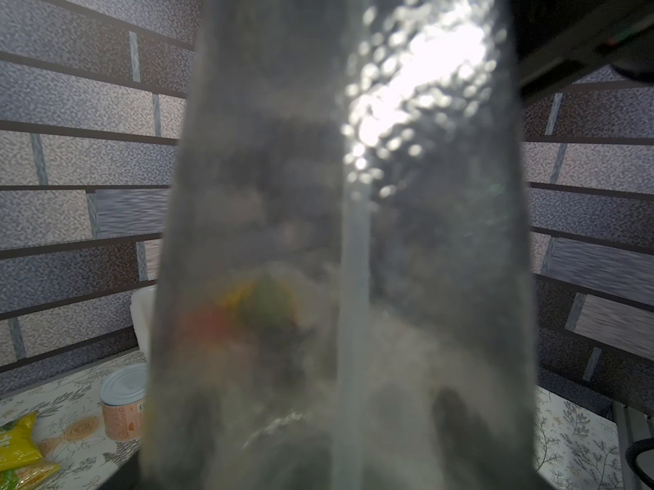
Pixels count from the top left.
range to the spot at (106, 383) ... 0.382 m.
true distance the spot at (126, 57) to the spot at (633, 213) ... 0.922 m.
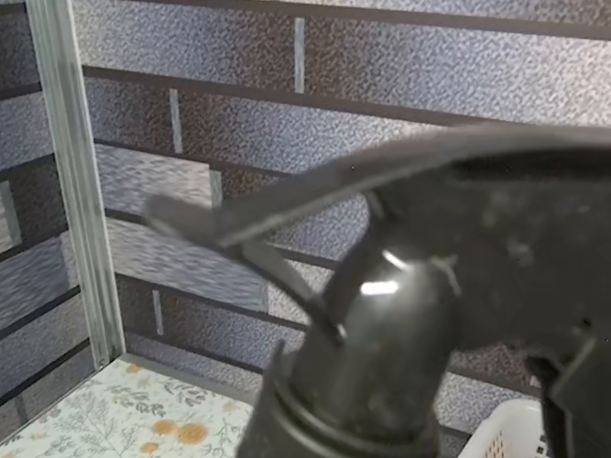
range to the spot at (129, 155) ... 0.848 m.
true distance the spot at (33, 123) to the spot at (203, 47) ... 0.247 m.
